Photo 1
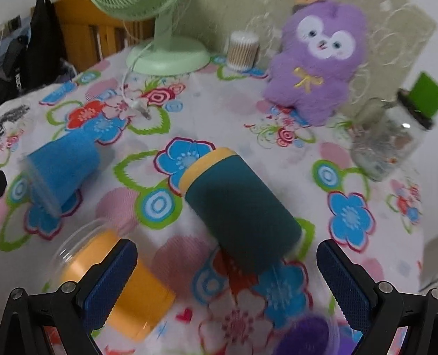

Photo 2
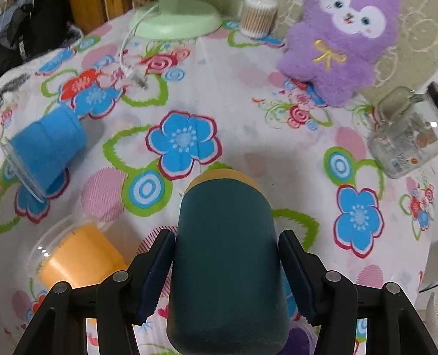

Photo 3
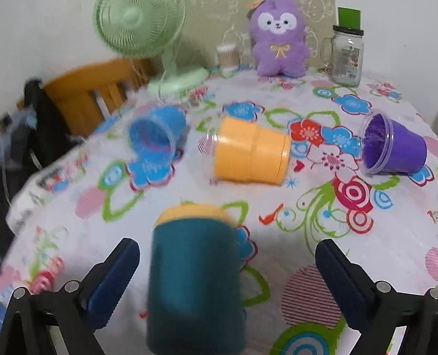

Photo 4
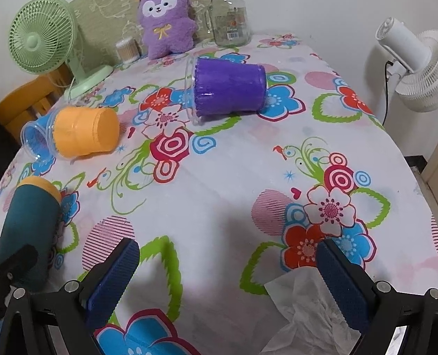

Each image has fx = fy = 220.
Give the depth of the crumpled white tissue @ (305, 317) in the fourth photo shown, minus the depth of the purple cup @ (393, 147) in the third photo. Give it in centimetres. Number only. -6.8
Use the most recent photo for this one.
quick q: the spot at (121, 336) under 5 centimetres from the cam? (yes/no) no
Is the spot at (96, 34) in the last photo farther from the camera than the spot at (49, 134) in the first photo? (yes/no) yes
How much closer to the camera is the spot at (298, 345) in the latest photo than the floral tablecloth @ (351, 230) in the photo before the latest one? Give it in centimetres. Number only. 8.3
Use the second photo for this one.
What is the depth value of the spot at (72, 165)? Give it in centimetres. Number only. 19.2
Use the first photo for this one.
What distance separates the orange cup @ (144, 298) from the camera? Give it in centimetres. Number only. 12.2
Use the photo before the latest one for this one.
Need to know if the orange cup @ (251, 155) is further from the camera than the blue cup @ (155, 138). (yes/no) no
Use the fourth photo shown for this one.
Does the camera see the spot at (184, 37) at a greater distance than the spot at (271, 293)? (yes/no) yes
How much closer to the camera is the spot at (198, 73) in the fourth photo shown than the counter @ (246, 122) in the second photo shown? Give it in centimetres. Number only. 5.1
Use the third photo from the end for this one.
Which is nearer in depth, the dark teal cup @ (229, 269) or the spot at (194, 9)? dark teal cup @ (229, 269)
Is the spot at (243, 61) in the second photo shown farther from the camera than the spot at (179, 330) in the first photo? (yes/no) yes
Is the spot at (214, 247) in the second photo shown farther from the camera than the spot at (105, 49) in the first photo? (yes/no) no
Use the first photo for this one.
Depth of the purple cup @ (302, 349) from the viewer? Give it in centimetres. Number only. 13.6
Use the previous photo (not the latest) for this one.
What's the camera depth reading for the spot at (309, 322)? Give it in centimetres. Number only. 12.6
